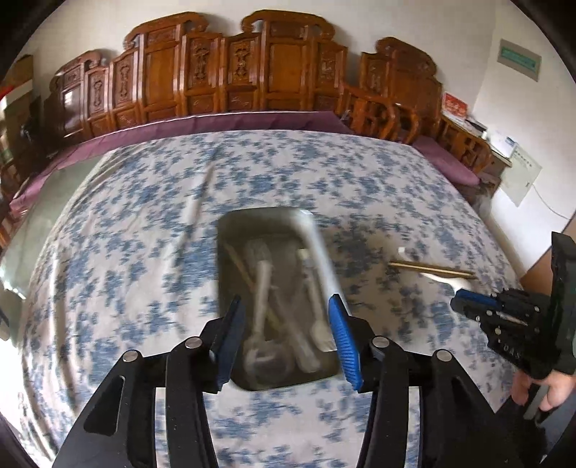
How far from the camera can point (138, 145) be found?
1.629 ft

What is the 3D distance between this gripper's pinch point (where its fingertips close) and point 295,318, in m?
0.126

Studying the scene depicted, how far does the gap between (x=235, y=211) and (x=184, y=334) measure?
0.163 metres

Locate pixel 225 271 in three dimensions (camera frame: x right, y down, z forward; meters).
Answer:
(-0.079, 0.034, 0.275)

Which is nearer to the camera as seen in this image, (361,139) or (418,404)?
(418,404)

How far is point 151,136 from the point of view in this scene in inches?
31.42

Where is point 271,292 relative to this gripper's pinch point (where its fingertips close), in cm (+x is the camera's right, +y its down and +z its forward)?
(-1.9, 2.3, 13.4)

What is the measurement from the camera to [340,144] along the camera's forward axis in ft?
1.882

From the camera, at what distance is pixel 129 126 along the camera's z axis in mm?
925

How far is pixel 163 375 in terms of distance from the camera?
0.063 m

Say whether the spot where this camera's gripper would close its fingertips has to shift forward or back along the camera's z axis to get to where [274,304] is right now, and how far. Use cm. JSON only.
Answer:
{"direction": "forward", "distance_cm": 12.4}

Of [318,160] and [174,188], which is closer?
[174,188]

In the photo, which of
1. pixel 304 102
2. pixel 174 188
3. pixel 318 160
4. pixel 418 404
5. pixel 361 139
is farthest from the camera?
pixel 304 102

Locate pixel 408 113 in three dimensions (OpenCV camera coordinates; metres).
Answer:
(0.515, -0.561, 0.724)

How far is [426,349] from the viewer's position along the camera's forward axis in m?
0.227

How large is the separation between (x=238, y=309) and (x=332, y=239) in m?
0.247

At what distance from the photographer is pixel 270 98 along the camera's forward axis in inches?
40.58

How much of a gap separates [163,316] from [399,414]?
26.0cm

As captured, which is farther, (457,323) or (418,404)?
(457,323)

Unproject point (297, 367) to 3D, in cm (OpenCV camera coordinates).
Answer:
(1.1, 13.0, 20.9)

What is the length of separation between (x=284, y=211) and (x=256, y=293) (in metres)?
0.112

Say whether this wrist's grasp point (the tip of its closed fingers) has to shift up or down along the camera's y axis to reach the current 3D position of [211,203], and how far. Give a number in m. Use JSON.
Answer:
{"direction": "up", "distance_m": 0.105}

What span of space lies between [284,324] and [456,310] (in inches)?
7.61

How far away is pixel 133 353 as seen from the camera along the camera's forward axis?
6.4 cm

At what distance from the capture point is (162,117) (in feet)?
3.145

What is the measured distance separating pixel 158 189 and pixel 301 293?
0.339 m

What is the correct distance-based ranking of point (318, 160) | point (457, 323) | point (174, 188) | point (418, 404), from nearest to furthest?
point (418, 404)
point (457, 323)
point (174, 188)
point (318, 160)
